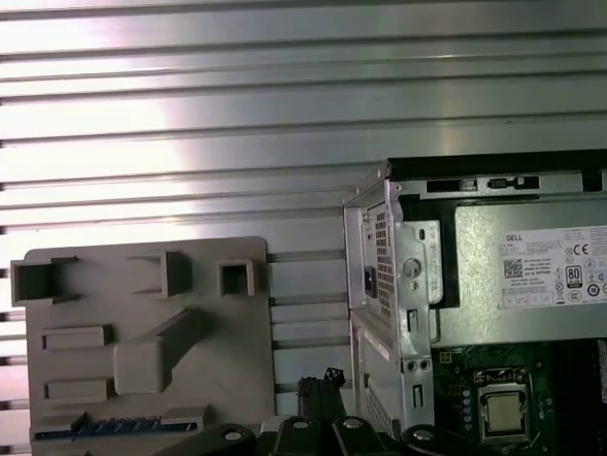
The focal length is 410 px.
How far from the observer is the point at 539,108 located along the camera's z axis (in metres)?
0.39

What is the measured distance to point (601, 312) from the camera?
226 millimetres

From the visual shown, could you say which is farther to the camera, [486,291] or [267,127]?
[267,127]

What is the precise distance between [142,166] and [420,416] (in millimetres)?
306

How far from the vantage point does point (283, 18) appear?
1.255 feet

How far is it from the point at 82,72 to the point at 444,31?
34.1 centimetres

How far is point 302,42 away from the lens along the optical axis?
0.38 meters

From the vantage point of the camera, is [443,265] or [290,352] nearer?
[443,265]

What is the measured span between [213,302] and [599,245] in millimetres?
284

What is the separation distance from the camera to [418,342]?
206 millimetres

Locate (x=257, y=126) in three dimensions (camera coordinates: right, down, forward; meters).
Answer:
(-0.043, -0.094, 0.378)

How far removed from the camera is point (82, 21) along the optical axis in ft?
1.23

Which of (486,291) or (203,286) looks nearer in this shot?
(486,291)

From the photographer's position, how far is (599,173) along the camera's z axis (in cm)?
21.9

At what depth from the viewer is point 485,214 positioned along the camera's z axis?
0.22 m

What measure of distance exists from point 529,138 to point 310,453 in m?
0.39

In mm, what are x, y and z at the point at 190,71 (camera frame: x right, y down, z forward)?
(-105, -145, 377)

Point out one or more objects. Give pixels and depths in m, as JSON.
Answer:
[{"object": "thin dark-bluish strip", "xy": [114, 426], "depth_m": 0.337}]
